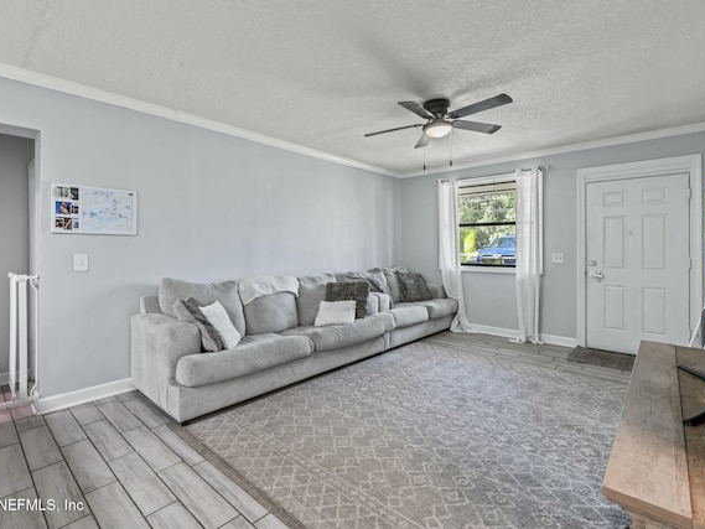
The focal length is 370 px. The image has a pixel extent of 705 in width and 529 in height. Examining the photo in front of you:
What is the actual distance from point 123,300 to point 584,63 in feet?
13.0

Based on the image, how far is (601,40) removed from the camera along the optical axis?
90.2 inches

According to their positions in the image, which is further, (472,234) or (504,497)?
(472,234)

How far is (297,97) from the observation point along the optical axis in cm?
309

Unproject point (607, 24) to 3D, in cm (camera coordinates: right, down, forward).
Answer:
(145, -136, 213)

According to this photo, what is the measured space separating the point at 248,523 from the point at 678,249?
4.71 meters

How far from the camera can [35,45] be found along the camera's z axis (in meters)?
2.27

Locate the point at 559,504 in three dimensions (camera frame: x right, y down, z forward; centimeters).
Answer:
(99, 115, 179)

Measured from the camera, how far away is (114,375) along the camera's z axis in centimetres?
307

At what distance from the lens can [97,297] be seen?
296 cm

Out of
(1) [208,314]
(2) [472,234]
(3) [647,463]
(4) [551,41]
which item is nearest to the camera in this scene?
(3) [647,463]

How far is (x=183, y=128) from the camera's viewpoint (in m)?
3.48

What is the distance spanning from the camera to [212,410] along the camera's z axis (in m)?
2.66

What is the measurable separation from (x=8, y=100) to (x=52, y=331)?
66.6 inches

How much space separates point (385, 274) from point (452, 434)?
3.25m

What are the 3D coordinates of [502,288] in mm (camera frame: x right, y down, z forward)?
(2089, 330, 5209)

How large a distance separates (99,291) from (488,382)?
11.3 ft

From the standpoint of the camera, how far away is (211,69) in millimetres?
2621

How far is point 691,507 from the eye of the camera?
0.89 m

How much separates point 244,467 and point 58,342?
6.19ft

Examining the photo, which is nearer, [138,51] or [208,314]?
[138,51]

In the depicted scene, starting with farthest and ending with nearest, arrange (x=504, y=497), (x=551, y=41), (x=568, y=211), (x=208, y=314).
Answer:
(x=568, y=211) > (x=208, y=314) > (x=551, y=41) > (x=504, y=497)

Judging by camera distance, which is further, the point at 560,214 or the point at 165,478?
the point at 560,214
